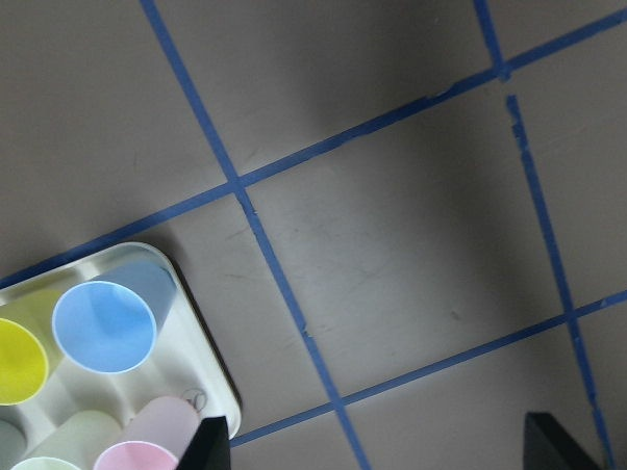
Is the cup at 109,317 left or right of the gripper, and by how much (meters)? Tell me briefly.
Something like 0.204 m to the left.
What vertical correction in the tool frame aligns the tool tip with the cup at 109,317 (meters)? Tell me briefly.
Move the gripper 0.026 m down.
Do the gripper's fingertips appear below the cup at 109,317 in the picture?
Yes.
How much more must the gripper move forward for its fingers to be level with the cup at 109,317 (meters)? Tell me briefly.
Around 0.241 m forward.
